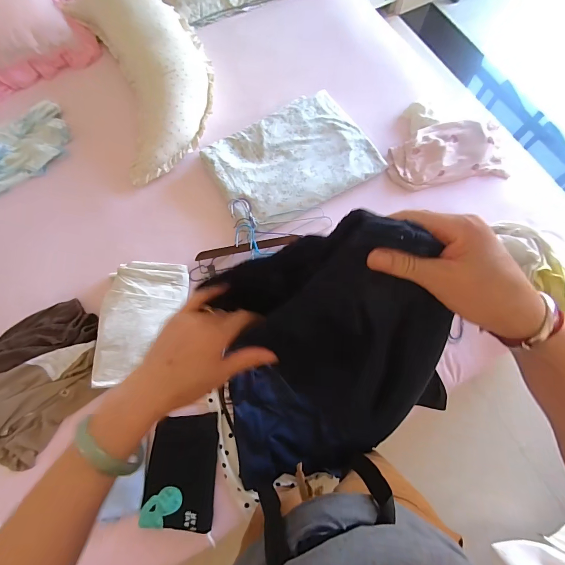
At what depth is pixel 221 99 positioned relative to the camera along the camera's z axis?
1.06 metres

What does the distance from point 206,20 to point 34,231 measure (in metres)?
1.00

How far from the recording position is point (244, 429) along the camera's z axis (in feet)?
2.61

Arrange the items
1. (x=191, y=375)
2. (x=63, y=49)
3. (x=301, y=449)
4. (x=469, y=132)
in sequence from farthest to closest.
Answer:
(x=63, y=49) → (x=469, y=132) → (x=301, y=449) → (x=191, y=375)

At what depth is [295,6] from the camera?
127.4 cm

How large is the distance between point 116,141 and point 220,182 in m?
0.42

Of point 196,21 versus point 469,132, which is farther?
point 196,21

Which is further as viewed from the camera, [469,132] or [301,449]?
[469,132]

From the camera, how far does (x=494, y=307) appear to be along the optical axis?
0.22m

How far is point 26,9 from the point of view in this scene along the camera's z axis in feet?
3.54

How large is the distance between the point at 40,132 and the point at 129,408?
1209mm

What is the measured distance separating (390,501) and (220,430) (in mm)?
522

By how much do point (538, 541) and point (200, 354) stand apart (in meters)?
1.38

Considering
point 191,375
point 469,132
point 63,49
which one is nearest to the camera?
point 191,375

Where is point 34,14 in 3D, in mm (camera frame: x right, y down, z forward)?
(-836, -901, 1091)

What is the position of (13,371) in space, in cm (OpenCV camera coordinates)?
(-68.8, 22.7, 83.0)

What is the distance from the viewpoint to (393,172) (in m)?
1.03

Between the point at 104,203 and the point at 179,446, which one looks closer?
the point at 179,446

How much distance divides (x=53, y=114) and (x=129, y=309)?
795mm

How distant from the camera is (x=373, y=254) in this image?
0.23 m

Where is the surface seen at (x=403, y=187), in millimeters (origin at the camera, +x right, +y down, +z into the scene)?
(375, -294, 1005)

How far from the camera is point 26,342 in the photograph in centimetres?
86.9

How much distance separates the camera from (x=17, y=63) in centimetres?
110.5
